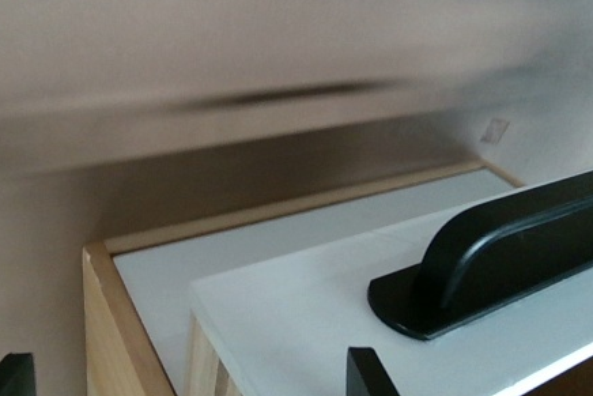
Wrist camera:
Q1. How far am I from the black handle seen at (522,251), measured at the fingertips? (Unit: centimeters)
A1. Something like 14.9 cm.

